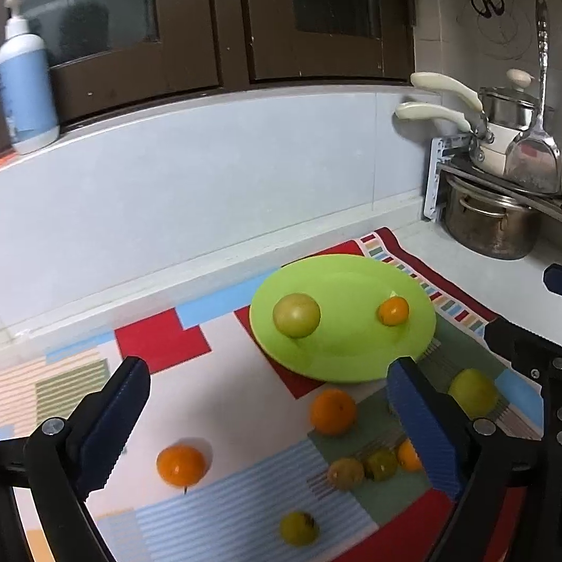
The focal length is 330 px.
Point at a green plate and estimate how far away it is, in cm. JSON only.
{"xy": [346, 362], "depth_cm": 31.9}
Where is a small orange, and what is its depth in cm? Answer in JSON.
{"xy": [392, 310], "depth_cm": 34.5}
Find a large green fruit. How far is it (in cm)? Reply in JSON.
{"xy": [473, 391], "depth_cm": 22.9}
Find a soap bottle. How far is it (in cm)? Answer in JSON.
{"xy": [26, 81], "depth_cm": 21.8}
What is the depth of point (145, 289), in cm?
39.1
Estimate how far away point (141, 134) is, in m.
0.31
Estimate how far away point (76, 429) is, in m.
0.07
